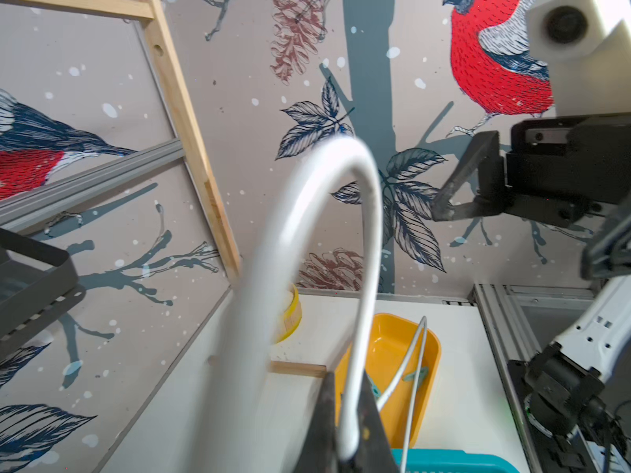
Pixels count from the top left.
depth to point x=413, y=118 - 21.3 in
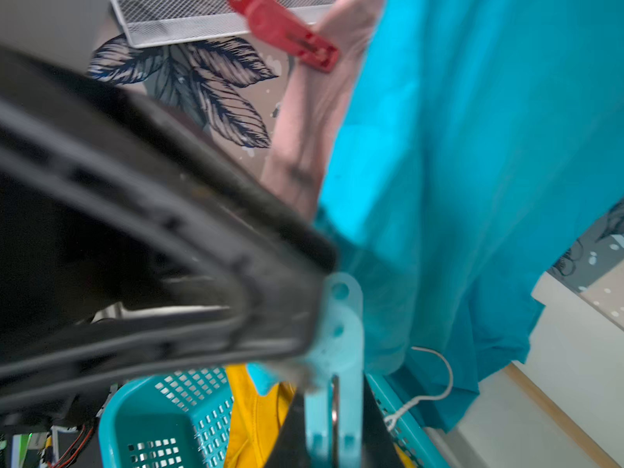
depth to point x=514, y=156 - 5.1 in
